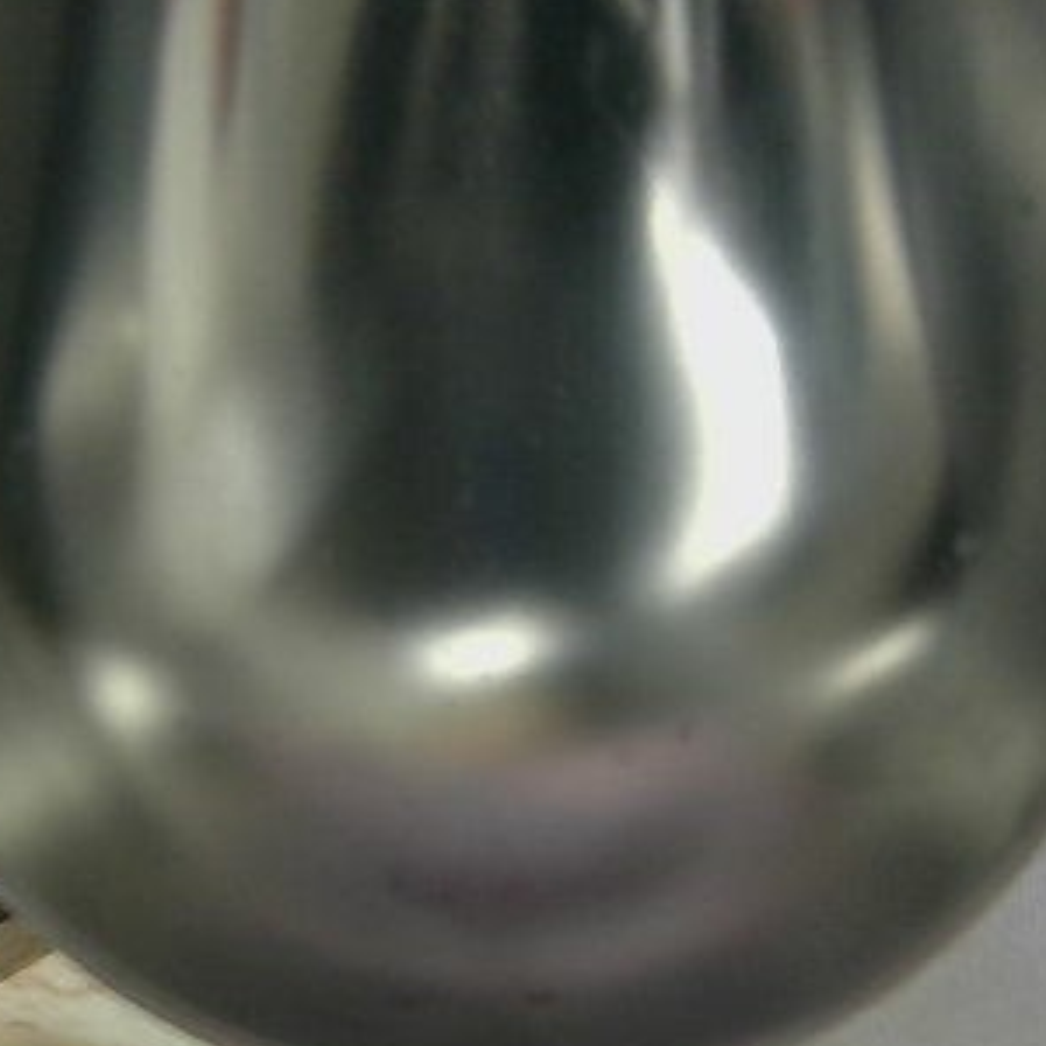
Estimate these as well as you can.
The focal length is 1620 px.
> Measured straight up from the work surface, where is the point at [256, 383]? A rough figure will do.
114 mm
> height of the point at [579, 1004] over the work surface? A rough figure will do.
143 mm
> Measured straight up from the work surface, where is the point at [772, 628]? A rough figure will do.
123 mm
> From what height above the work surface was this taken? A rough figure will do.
205 mm
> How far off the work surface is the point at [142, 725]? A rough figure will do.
124 mm
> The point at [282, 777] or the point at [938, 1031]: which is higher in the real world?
the point at [282, 777]
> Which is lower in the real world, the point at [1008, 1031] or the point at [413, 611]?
the point at [1008, 1031]
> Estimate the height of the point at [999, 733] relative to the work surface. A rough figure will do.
126 mm
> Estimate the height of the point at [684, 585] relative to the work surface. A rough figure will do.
122 mm
